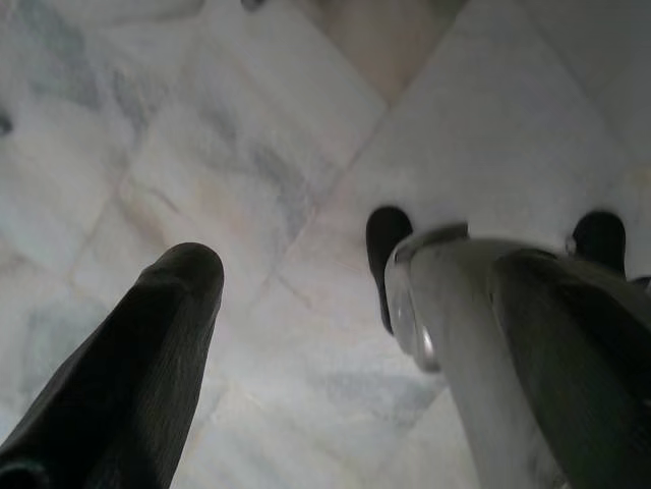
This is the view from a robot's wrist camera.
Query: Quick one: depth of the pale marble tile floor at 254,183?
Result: 57.3 centimetres
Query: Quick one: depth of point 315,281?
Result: 58.5 centimetres
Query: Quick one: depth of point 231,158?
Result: 57.0 centimetres
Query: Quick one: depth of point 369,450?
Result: 61.0 centimetres
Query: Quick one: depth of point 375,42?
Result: 53.3 centimetres
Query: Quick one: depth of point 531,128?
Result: 53.1 centimetres
